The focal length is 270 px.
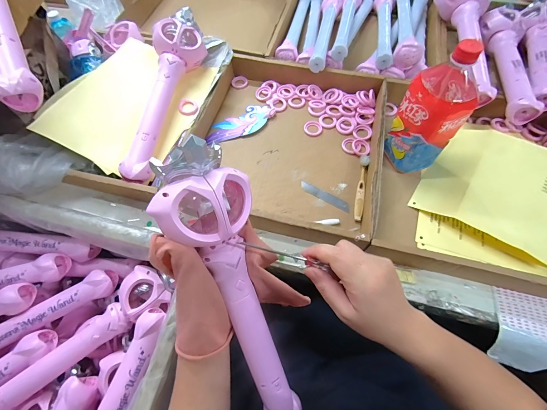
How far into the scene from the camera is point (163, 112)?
0.500 m

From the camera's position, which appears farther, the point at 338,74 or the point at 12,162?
the point at 338,74

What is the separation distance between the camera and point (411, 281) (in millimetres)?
425

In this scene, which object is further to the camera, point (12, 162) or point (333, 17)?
point (333, 17)

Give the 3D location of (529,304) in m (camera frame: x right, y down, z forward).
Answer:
(0.387, 0.150, 0.405)

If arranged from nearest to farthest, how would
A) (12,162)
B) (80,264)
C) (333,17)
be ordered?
(12,162), (80,264), (333,17)

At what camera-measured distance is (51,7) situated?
0.669m

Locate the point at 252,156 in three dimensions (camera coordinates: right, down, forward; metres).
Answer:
(-0.042, -0.098, 0.540)

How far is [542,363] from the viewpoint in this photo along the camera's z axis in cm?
38.9

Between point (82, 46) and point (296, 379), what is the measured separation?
783 mm

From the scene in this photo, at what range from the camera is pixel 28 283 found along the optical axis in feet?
1.513

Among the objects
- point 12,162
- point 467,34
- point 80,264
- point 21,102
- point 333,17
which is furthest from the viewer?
point 333,17

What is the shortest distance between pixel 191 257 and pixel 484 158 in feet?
1.660

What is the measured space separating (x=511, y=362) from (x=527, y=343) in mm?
43

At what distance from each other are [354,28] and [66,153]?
2.230ft

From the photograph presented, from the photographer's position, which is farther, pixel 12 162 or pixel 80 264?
pixel 80 264

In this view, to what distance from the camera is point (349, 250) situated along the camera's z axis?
0.267m

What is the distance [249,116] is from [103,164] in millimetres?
294

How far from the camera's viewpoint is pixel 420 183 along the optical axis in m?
0.497

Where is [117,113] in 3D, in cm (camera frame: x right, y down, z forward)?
(-30.3, -17.7, 51.9)

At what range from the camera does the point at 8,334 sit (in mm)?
431

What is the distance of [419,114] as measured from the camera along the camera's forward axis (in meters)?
0.404

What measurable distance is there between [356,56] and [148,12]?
1.905ft
